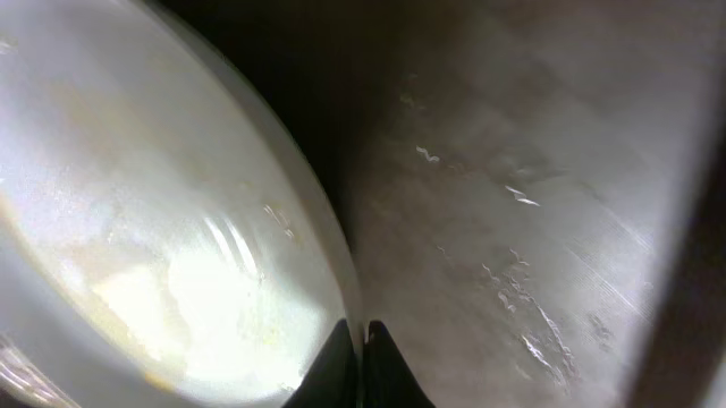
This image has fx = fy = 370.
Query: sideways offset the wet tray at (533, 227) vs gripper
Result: Looks like 4.4 cm right.
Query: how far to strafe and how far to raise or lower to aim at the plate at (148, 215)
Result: I'd say 6.8 cm left and 1.9 cm up.
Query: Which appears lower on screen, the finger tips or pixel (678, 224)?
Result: The finger tips are lower in the image.
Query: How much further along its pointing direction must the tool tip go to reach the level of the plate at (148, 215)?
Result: I'd say 3.2 cm.
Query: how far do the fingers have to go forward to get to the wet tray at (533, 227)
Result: 0.9 cm forward.
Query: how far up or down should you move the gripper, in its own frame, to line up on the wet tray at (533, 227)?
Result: Target offset 2.7 cm up.
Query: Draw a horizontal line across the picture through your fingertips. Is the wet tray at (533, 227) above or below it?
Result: In the picture, the wet tray at (533, 227) is above the fingertips.
